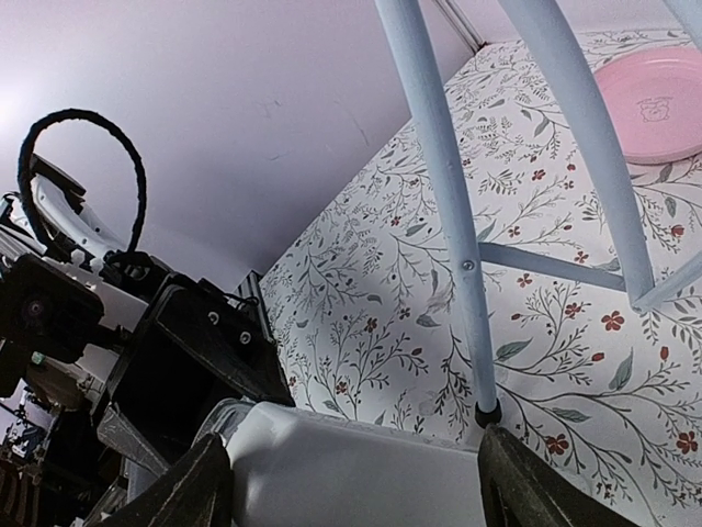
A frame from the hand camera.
the surface at (402,210) z-depth = 48.3 cm.
the surface at (461,111) range from camera = 52.9 cm.
nearer to lens (the surface at (104,449) / the surface at (296,480)) = The surface at (296,480).
